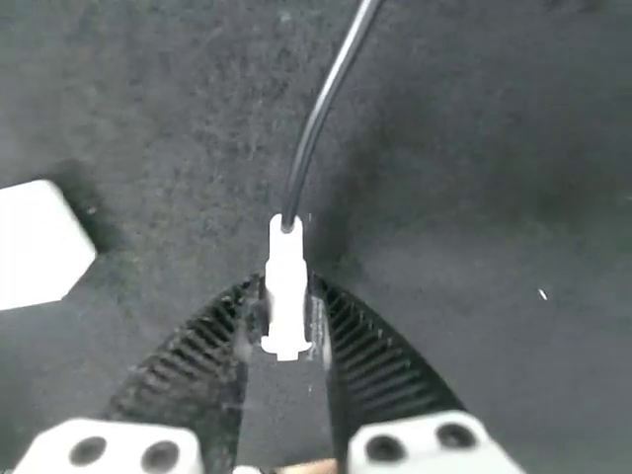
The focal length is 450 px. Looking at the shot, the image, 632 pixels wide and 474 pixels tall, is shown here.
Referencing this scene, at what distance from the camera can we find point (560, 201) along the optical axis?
0.127 meters

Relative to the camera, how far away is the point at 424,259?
5.51 inches

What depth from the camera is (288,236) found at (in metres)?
0.118

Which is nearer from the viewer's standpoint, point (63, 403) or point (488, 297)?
point (488, 297)

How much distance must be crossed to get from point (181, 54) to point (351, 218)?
0.208 ft

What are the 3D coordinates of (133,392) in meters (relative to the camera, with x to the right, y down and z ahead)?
(-0.035, 0.032, 0.088)

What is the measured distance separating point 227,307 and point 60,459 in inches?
2.02

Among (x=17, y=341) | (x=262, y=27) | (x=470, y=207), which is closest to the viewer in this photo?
(x=262, y=27)

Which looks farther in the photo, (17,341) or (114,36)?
(17,341)

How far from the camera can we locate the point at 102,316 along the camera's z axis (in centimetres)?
16.1

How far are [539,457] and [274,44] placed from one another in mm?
195

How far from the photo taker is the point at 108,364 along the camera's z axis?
0.175 metres

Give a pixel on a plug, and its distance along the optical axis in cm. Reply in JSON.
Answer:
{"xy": [286, 258], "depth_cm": 11.9}

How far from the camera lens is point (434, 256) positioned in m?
0.139

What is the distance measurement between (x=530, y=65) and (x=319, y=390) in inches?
5.22

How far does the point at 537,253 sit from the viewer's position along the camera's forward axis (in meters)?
0.136

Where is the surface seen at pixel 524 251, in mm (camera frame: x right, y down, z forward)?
(65, 6, 136)

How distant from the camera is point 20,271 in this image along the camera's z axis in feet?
0.424

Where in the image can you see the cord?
(326, 108)
